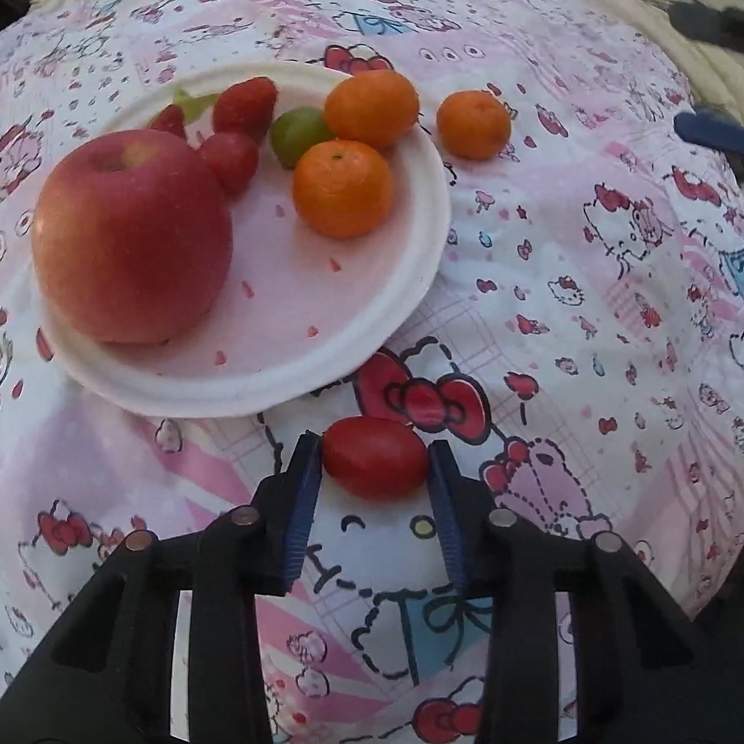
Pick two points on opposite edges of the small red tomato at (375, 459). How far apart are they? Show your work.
Actual size ≈ 2.7 cm
Endpoints: (375, 417), (375, 499)
Size in pixels = 499 - 417 = 82 px
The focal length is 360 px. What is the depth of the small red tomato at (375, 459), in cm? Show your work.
Distance = focal length × actual size / size in pixels = 360 × 2.7 / 82 = 11.9 cm
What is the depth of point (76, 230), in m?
0.073
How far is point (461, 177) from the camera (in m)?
0.171
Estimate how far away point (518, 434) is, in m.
0.133
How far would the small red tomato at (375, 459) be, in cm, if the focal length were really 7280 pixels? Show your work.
Distance = focal length × actual size / size in pixels = 7280 × 2.7 / 82 = 239.7 cm
